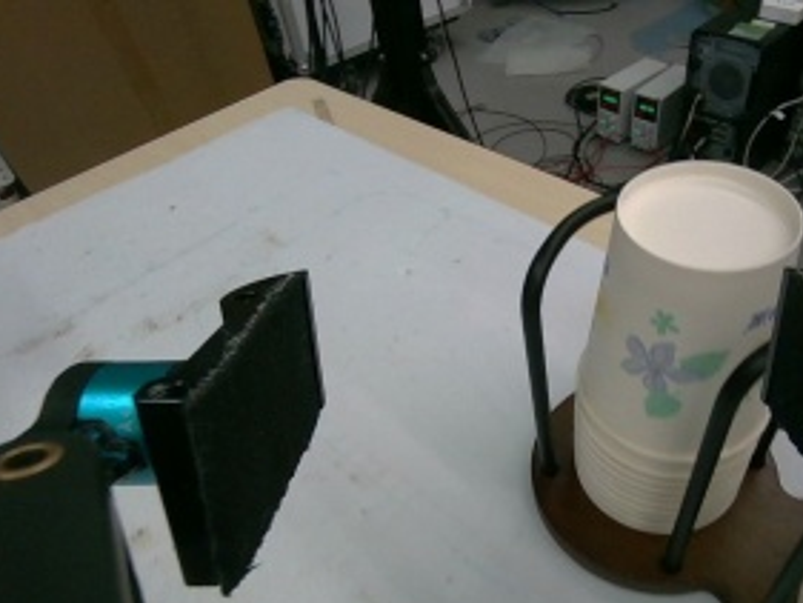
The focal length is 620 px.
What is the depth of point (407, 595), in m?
0.255
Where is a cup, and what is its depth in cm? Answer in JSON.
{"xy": [707, 221], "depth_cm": 19.0}
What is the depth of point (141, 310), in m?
0.392
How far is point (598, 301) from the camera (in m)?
0.208
